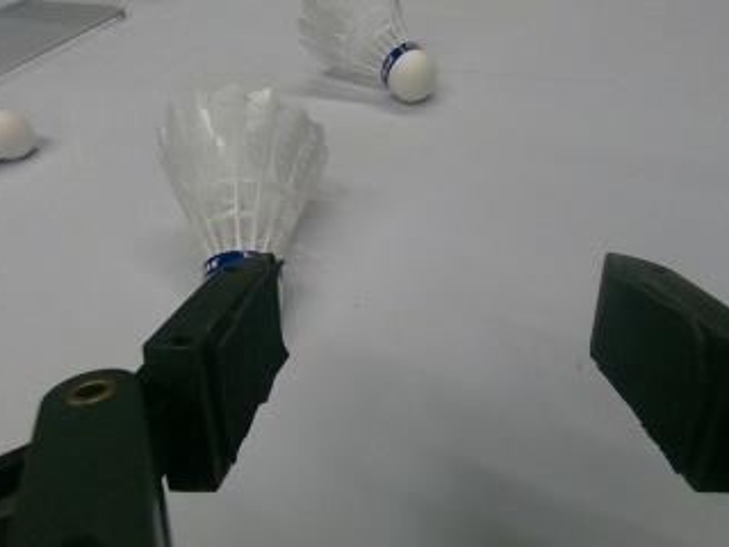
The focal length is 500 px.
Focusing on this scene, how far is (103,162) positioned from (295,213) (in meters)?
0.143

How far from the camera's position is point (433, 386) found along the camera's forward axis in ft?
0.479

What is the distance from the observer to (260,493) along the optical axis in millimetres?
133

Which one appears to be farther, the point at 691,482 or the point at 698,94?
the point at 698,94

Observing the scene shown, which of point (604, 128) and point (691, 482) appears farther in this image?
point (604, 128)

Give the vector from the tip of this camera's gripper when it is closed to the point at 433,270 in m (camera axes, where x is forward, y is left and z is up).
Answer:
(0.066, -0.009, 0.008)

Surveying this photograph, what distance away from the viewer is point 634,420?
12.9 cm

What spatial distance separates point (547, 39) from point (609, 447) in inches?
10.05

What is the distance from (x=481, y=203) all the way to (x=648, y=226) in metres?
0.062

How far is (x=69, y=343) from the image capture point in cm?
18.2

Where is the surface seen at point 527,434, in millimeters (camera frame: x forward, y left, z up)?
(131, -44, -44)

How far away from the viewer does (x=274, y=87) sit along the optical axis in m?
0.299

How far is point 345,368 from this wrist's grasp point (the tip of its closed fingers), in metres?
0.055

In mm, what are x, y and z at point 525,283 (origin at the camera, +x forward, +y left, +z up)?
(167, -55, -4)

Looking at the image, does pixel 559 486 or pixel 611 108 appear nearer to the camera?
pixel 559 486

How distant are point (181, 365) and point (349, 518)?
0.077 metres

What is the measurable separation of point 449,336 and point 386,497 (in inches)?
2.09

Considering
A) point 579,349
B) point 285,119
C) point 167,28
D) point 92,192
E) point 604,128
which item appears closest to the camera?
point 579,349

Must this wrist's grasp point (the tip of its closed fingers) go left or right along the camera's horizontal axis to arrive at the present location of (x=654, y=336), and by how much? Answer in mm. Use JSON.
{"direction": "right", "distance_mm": 30}

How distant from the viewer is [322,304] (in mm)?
176

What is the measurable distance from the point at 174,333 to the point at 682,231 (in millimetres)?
176

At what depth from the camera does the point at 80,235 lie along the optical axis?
225mm

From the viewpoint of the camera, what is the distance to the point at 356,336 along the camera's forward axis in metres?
0.163

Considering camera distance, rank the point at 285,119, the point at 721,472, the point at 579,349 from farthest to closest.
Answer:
the point at 285,119 > the point at 579,349 > the point at 721,472

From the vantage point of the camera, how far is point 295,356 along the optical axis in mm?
162

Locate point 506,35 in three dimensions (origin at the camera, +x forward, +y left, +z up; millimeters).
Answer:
(303, -89, 149)

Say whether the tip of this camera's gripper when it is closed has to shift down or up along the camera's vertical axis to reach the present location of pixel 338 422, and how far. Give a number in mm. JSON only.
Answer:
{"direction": "down", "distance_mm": 36}
